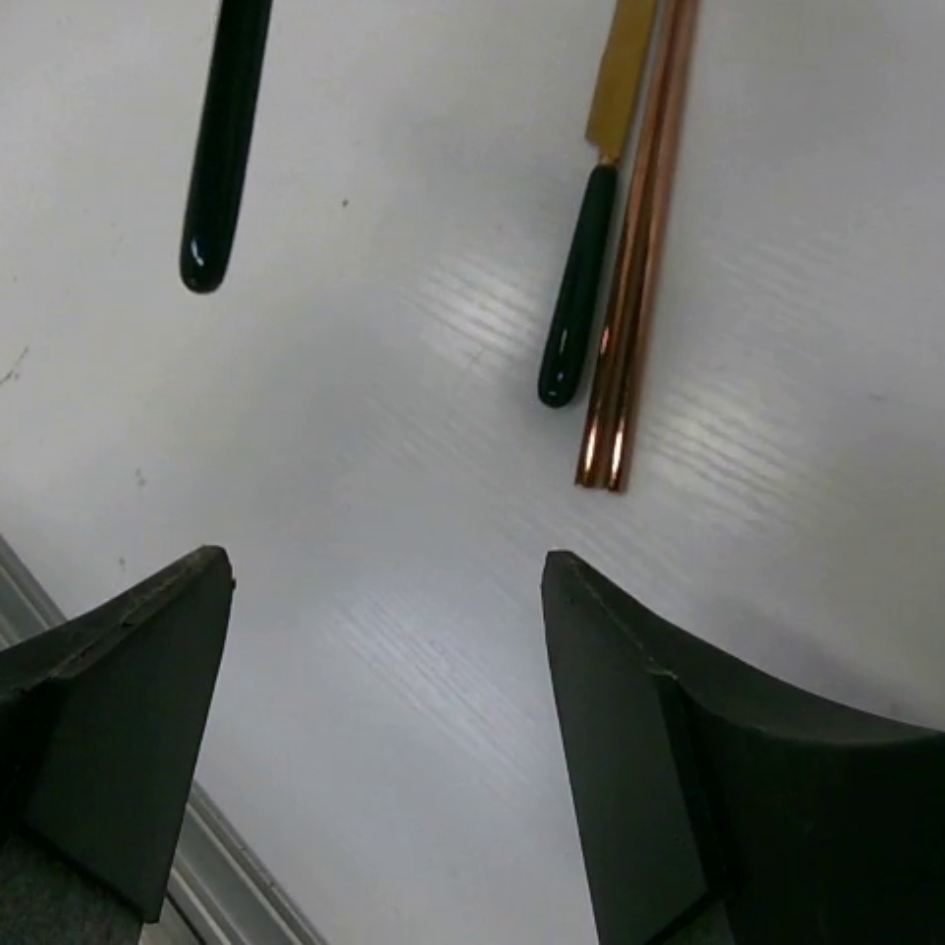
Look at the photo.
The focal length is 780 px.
### quick check: the knife at pixel (223, 146) left or right of the tool tip
Left.

### does the chopstick at pixel (607, 441) fall within 60 millimeters of gripper tips
No.

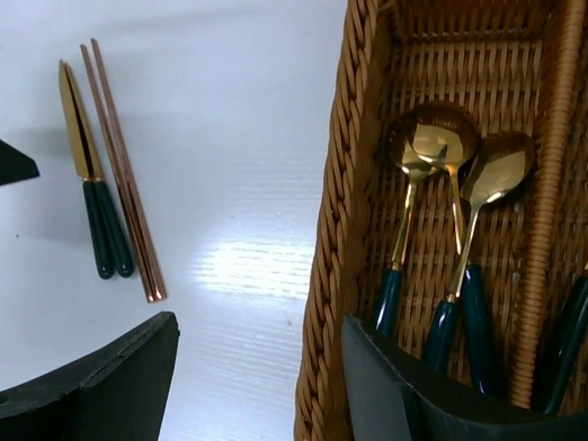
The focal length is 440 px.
### quick check: the wicker tray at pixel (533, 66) left or right of the tool tip
Right.

### does the chopstick fall within 100 millimeters of gripper tips
No.

